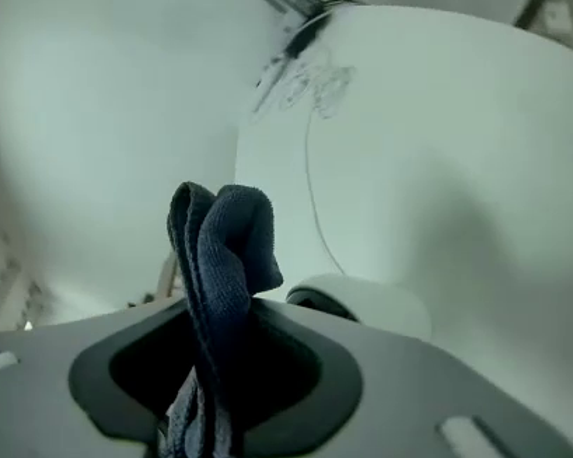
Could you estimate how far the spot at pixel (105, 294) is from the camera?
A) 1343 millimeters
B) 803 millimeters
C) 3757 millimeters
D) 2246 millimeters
D
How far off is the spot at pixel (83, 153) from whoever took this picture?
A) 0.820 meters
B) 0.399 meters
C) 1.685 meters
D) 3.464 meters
A
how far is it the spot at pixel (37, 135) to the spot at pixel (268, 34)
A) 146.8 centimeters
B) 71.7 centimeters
A
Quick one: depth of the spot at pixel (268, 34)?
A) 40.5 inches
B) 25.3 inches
B
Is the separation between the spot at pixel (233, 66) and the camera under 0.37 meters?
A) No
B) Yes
A
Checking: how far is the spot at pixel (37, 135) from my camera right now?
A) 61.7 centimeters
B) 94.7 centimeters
A
